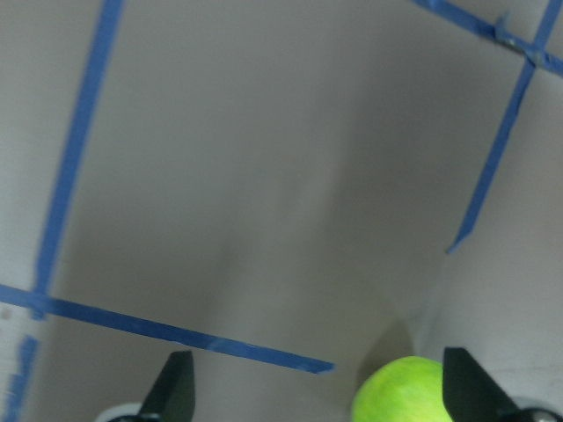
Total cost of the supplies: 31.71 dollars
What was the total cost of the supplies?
31.71 dollars
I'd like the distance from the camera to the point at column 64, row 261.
231 millimeters
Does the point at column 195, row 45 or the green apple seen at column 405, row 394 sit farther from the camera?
The green apple seen at column 405, row 394
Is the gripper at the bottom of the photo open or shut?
The gripper is open.
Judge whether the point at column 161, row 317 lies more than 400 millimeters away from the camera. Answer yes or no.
No
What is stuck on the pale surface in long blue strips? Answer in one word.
Tape
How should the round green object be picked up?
Hold it gently by its sides so it doesn't roll away or get bruised.
